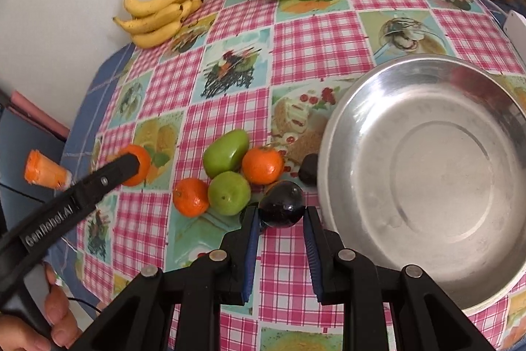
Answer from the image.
The direct distance between the dark plum at pixel [281, 204] and the steel bowl at pixel [433, 175] works out to 14.9 cm.
The dark plum at pixel [281, 204] measures 2.5 cm across.
From where the picture was taken, the steel bowl at pixel [433, 175] is about 16.7 cm away.
The distance between the camera and the dark plum at pixel [281, 204] comes out to 11.2 cm.
